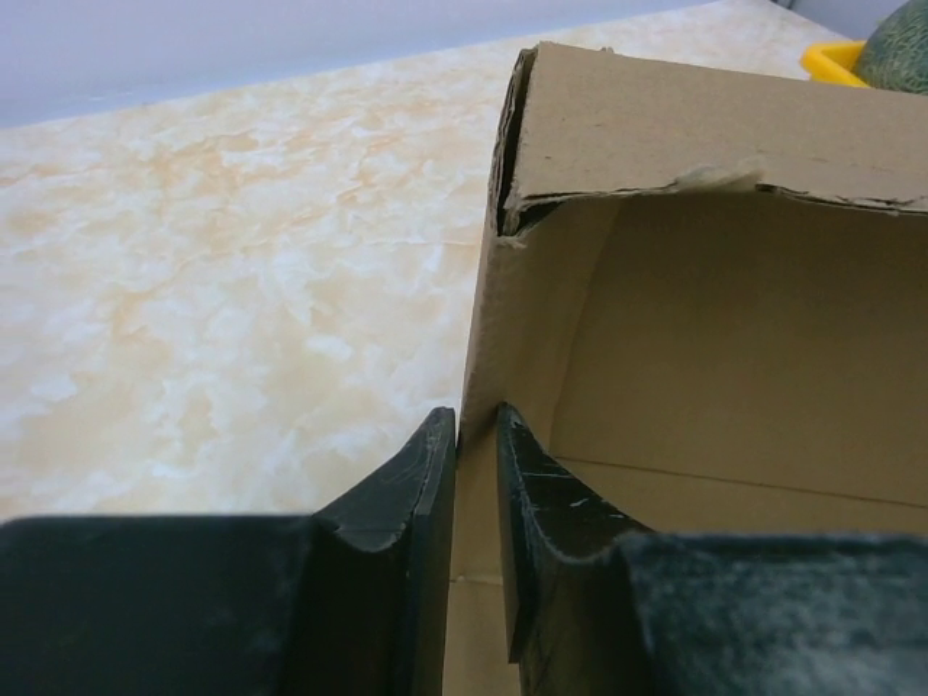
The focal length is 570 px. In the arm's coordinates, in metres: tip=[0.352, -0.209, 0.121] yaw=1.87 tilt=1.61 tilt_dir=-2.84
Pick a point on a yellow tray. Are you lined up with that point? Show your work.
Yellow tray: at (827, 61)
Spot straight below the gripper: (474, 421)
Error right in the picture ≈ 0.261 m
Error up in the picture ≈ 0.350 m
Picture right, in the arm's axes = (cos(yaw), sin(yaw)) = (cos(1.87), sin(1.87)) = (-0.295, 0.956)
Picture up, in the arm's axes = (-sin(yaw), cos(yaw)) = (-0.956, -0.295)
Move = error right × picture right + error up × picture up = 0.261 × (-0.295, 0.956) + 0.350 × (-0.956, -0.295) = (-0.412, 0.146) m
New position = tip + move = (0.352, -0.209) + (-0.412, 0.146) = (-0.060, -0.063) m
Distance to move = √((-0.412)² + 0.146²) = 0.437 m
Lined up (within 0.02 m)? 0.437 ≥ 0.02, so no
